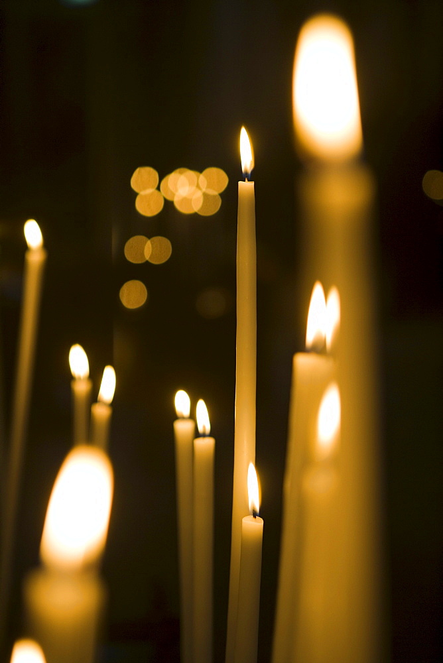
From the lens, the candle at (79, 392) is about 16.6 in away.
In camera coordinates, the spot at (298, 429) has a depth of 12.1 in.
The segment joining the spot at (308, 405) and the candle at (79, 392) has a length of 5.8 in.
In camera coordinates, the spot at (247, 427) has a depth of 12.8 in.
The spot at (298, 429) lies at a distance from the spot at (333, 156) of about 4.0 in.
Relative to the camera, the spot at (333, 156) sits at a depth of 13.3 in.
